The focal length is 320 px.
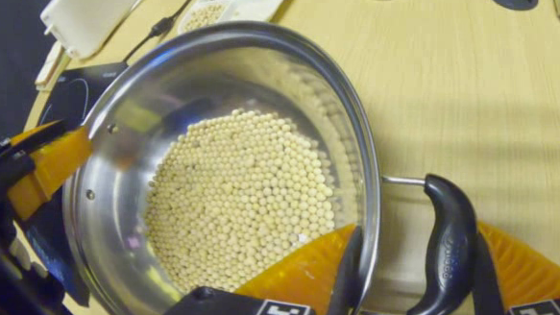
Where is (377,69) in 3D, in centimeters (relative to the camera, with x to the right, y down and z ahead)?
(8.2, -8.6, 24.6)

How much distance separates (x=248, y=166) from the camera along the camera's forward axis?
23.8cm

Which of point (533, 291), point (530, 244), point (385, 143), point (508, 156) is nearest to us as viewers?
point (533, 291)

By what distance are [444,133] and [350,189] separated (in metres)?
0.087

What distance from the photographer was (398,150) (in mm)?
210

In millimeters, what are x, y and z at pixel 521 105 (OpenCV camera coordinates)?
(178, -41, 175)

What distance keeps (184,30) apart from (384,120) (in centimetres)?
30.0

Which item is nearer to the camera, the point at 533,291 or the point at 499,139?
the point at 533,291

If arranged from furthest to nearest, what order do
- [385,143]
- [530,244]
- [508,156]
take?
[385,143], [508,156], [530,244]

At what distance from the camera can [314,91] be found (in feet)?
0.604

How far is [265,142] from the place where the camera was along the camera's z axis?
0.237 metres

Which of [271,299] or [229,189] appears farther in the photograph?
[229,189]

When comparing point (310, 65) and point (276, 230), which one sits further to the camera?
point (276, 230)

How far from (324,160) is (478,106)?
0.415 feet

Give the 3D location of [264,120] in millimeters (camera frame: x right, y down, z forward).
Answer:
(-12, -32, 243)

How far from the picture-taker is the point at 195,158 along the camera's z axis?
0.263 meters

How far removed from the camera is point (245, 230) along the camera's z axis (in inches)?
8.64

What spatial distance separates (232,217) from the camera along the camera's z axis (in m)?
0.228

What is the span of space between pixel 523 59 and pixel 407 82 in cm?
10.9

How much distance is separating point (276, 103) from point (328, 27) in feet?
0.438

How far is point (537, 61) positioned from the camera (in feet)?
0.585

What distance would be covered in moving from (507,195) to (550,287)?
0.120m

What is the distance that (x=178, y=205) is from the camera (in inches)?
10.04
